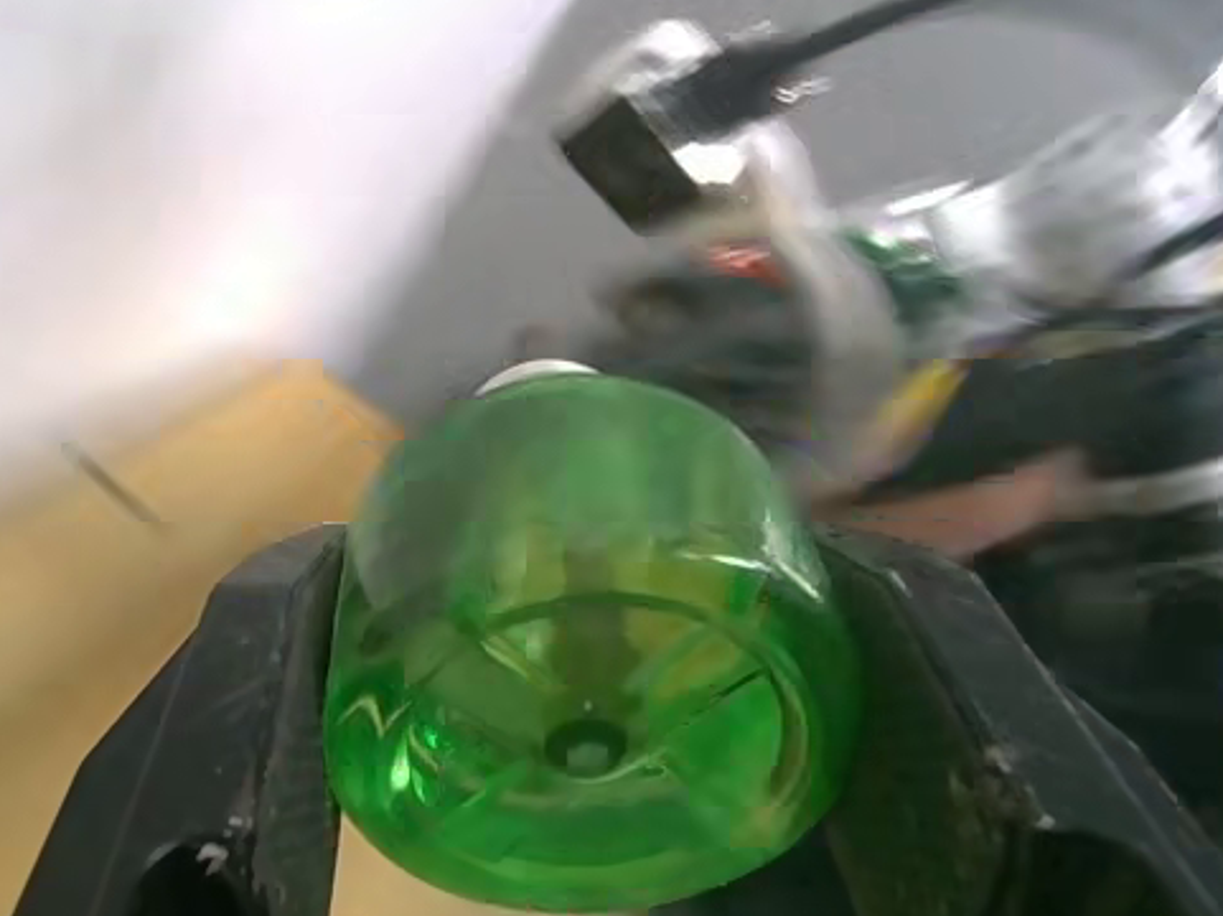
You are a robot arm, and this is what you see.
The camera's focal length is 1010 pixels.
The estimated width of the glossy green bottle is 3.9 cm.
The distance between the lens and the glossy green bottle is 7.2 cm.
